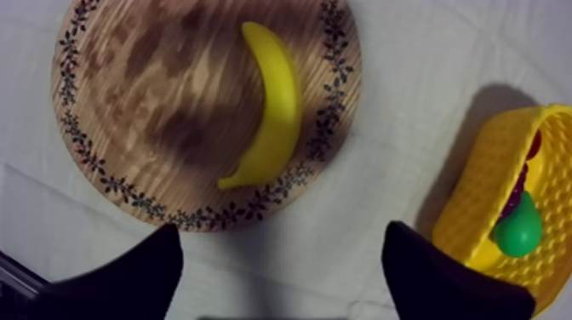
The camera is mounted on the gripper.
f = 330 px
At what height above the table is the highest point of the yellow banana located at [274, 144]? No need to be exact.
Approx. 4cm

